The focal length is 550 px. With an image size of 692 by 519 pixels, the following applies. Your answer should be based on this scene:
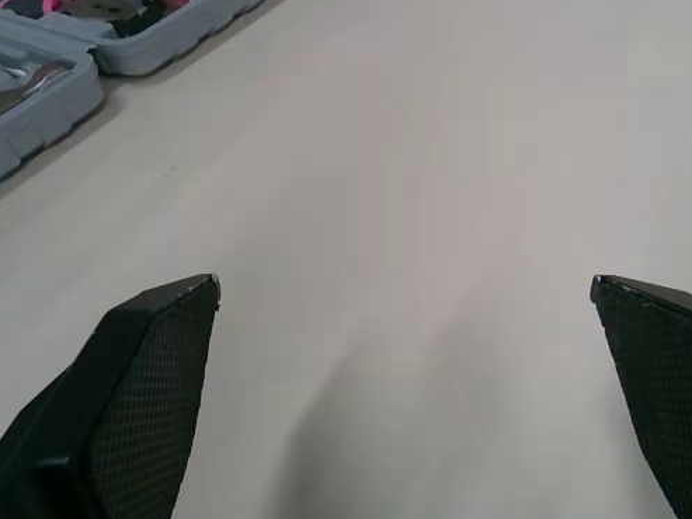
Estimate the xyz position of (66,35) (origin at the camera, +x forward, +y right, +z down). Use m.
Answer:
(0.262, -0.136, -0.109)

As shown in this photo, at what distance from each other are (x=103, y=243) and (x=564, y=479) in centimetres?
15.7

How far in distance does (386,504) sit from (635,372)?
0.198 feet

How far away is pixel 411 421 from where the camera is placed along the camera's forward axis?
0.129 m

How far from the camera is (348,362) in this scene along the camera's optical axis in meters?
0.142

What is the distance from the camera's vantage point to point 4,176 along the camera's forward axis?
220mm

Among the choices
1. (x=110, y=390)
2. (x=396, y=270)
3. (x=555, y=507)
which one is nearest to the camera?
(x=110, y=390)

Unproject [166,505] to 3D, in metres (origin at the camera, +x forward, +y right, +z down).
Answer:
(0.078, -0.025, 0.035)

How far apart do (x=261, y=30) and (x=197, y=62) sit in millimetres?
39

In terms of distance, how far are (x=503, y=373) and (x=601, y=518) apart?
1.46 inches

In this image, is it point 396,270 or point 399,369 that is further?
point 396,270

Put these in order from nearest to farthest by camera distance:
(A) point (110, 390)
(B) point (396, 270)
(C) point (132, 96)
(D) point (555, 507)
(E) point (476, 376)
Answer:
(A) point (110, 390) < (D) point (555, 507) < (E) point (476, 376) < (B) point (396, 270) < (C) point (132, 96)

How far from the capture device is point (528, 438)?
0.122 metres

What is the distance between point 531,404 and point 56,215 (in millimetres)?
174

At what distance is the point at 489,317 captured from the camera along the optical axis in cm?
14.4

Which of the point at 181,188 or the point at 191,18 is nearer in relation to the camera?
the point at 181,188

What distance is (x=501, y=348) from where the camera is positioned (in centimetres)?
13.8

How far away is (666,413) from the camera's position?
0.079 metres

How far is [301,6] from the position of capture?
0.943ft

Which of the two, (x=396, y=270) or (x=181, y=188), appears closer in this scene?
(x=396, y=270)

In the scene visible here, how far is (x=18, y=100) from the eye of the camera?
8.92 inches

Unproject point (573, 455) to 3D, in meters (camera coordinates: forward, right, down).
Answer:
(0.117, 0.049, 0.042)

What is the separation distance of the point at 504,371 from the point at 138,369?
93 mm
